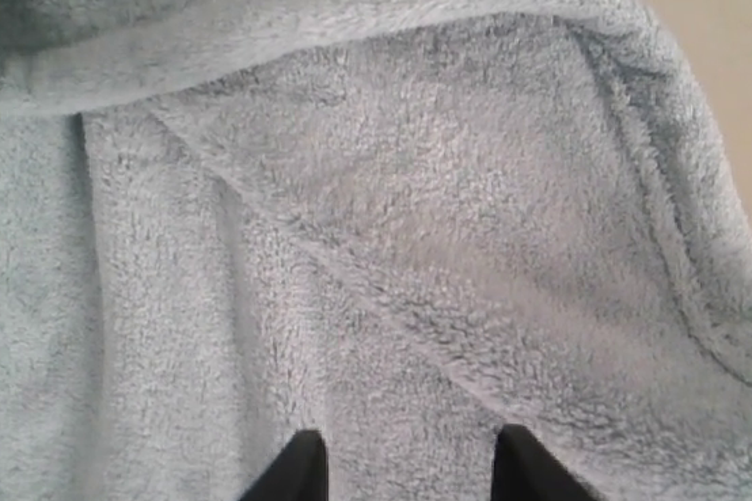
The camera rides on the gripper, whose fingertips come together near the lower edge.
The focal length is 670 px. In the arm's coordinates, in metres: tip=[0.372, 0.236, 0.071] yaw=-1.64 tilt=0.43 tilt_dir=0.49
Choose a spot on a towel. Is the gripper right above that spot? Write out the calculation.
Towel: pixel (397, 227)
Where the gripper would land: (463, 412)
Gap right in the image ≈ -0.022 m
Gap up in the image ≈ 0.053 m
Image right, in the arm's axes = (cos(yaw), sin(yaw)) = (cos(-1.64), sin(-1.64)) = (-0.069, -0.998)
Image up, in the arm's axes = (-sin(yaw), cos(yaw)) = (0.998, -0.069)
Move = gap right × image right + gap up × image up = -0.022 × (-0.069, -0.998) + 0.053 × (0.998, -0.069) = (0.054, 0.018) m
New position = tip + move = (0.372, 0.236) + (0.054, 0.018) = (0.426, 0.254) m
Distance to move = √(0.054² + 0.018²) = 0.057 m
Lined up (within 0.02 m)? 0.057 ≥ 0.02, so no
